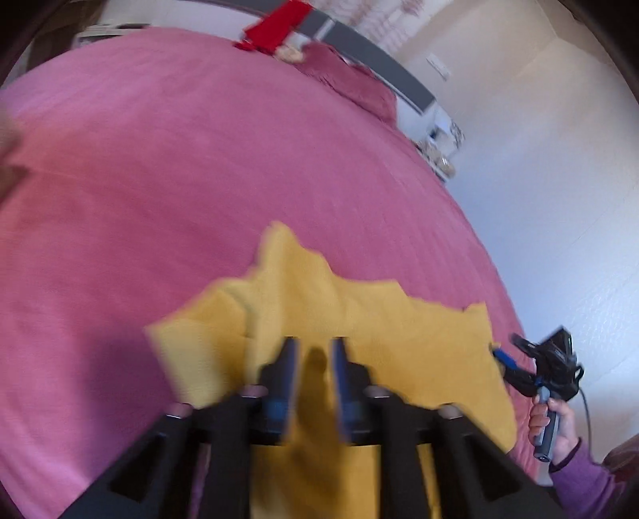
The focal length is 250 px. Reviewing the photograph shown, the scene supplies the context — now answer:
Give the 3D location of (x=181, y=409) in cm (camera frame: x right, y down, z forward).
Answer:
(-4.2, 4.3, 6.2)

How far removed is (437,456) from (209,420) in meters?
0.072

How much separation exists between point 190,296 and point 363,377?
9.5cm

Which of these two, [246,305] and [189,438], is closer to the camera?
[189,438]

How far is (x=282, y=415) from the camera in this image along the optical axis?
6.6 cm

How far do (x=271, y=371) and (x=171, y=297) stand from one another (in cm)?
6.9

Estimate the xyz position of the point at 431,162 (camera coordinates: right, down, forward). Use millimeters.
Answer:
(718, -693, 1245)

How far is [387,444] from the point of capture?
0.172 ft

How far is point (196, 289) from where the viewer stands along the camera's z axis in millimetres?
124

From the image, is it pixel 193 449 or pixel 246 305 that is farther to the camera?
pixel 246 305

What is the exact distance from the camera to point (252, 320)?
12.4 cm

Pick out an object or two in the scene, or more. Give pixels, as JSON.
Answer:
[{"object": "pink bed", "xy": [167, 167]}, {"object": "yellow garment", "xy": [358, 335]}, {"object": "red cloth", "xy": [275, 24]}]

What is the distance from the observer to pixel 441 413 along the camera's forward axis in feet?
0.207

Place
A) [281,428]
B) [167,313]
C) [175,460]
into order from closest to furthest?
1. [175,460]
2. [281,428]
3. [167,313]

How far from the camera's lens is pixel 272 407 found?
0.068m

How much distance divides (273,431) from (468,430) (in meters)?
0.059

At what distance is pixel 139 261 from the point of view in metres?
0.110

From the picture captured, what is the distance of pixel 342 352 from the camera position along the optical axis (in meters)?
0.102
